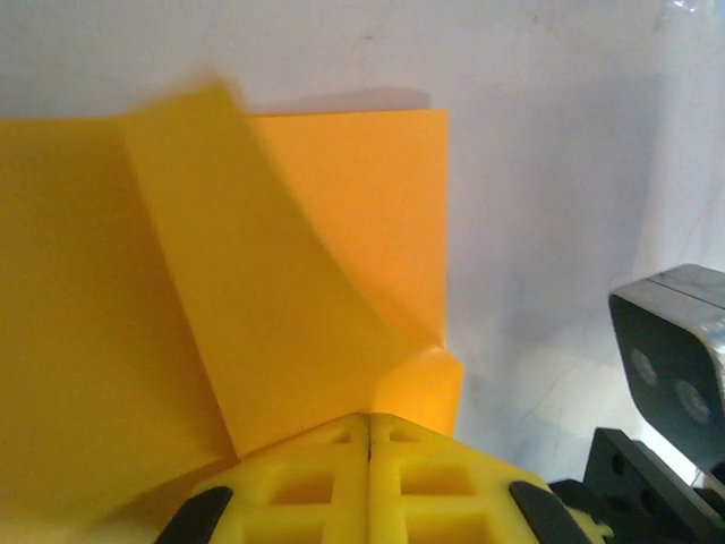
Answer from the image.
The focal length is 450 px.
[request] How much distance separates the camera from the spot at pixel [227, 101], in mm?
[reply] 67mm
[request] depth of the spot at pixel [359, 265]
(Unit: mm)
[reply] 86mm
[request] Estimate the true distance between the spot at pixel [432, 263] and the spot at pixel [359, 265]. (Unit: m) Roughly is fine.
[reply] 0.02m
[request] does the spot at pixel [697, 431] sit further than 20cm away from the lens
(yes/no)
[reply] no
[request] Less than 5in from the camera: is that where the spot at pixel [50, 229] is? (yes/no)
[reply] yes
